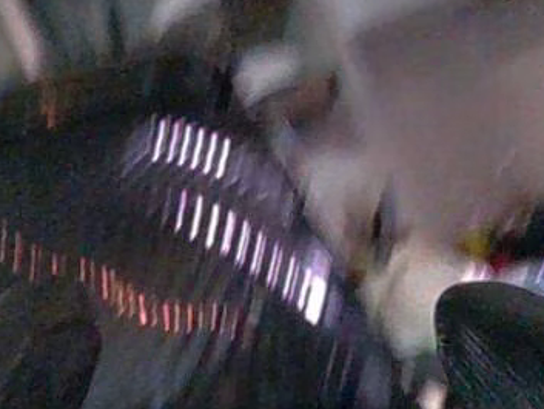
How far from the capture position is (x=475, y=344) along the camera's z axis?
0.309 feet

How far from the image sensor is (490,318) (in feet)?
0.30

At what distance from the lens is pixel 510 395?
84 millimetres

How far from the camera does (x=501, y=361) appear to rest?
0.284 ft

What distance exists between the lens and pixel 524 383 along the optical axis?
8.1 cm
